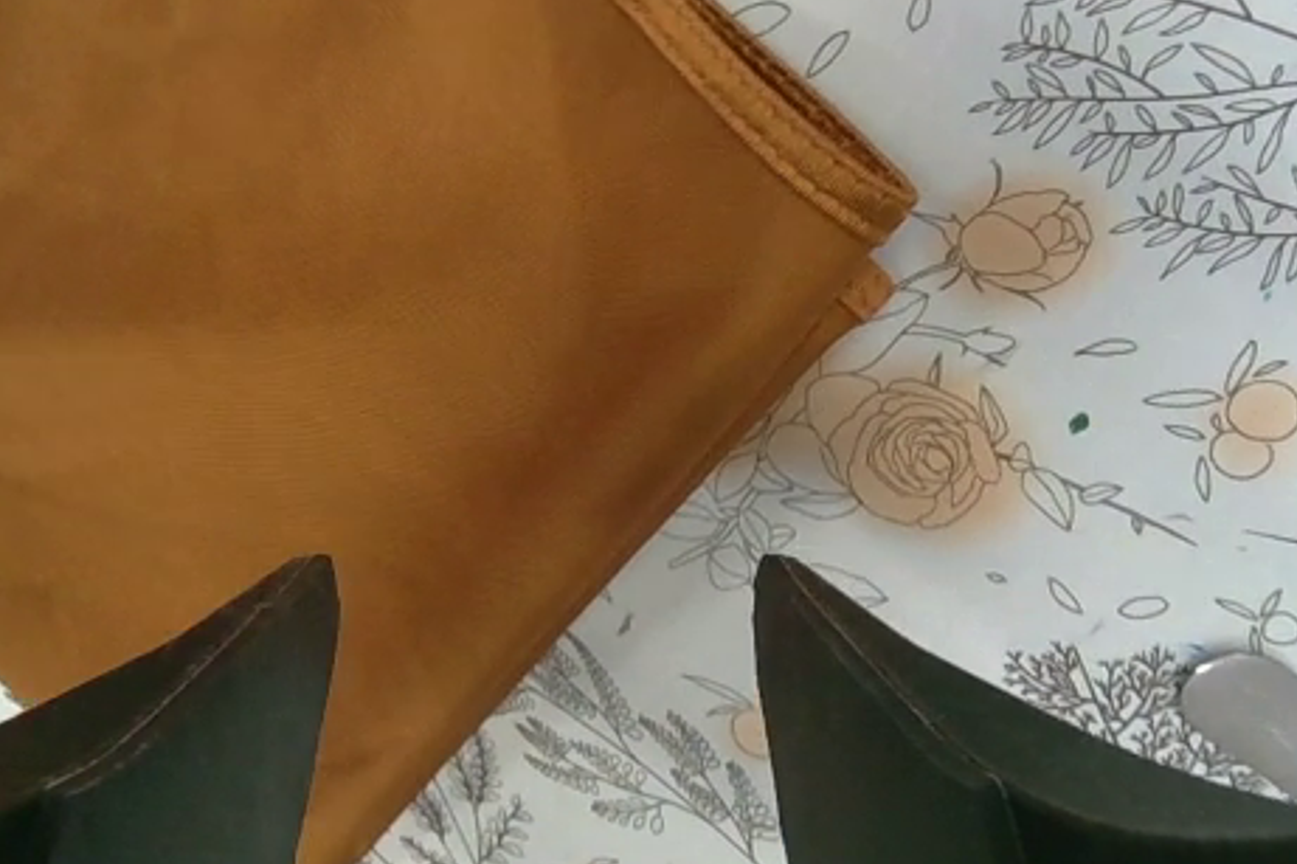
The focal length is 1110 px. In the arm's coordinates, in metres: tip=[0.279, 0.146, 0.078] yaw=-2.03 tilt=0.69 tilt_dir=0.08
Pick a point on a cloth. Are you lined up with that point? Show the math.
Cloth: pixel (229, 181)
Where the gripper would land if lowered straight down: (677, 454)
Offset right in the picture ≈ -0.097 m
Offset up in the picture ≈ 0.047 m
Picture right, in the arm's axes = (cos(yaw), sin(yaw)) = (cos(-2.03), sin(-2.03)) = (-0.443, -0.896)
Picture up, in the arm's axes = (-sin(yaw), cos(yaw)) = (0.896, -0.443)
Move = offset right × picture right + offset up × picture up = -0.097 × (-0.443, -0.896) + 0.047 × (0.896, -0.443) = (0.085, 0.066) m
Target = tip + move = (0.279, 0.146) + (0.085, 0.066) = (0.364, 0.212) m
Length of the move = √(0.085² + 0.066²) = 0.108 m
Lined up (within 0.02 m)? 0.108 ≥ 0.02, so no
